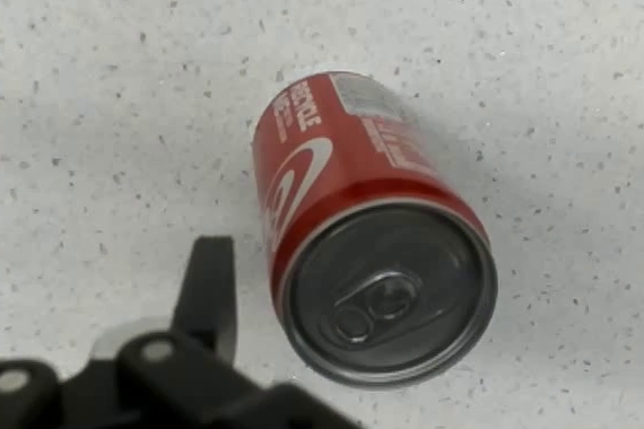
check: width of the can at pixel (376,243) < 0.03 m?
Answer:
No
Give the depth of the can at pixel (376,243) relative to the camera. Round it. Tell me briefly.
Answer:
Its depth is about 0.20 m.
